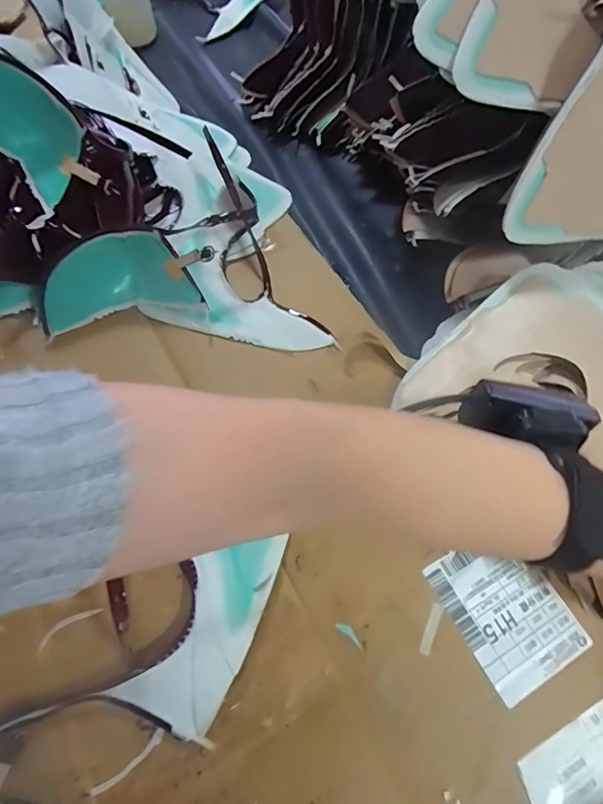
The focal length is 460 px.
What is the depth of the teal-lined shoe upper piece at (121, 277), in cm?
41.7
